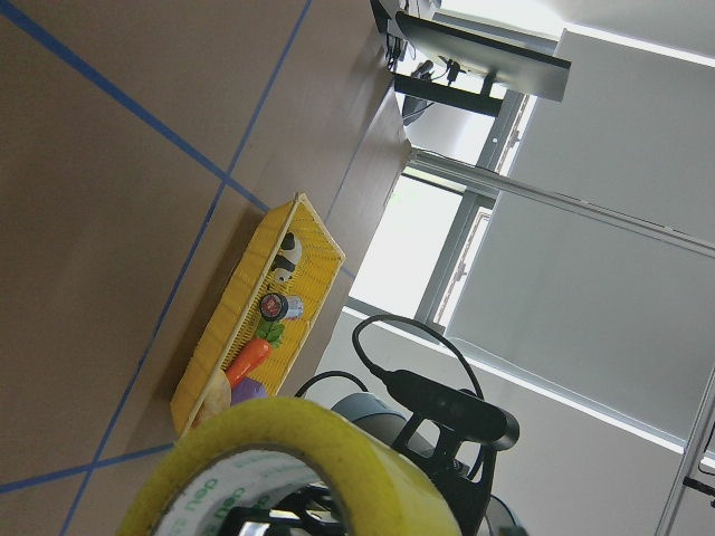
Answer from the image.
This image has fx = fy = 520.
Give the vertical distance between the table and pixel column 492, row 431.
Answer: 402 mm.
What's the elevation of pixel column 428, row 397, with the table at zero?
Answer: 360 mm.
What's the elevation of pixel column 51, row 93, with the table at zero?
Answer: 0 mm.
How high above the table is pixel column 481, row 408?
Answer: 392 mm.
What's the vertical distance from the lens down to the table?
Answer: 378 mm.
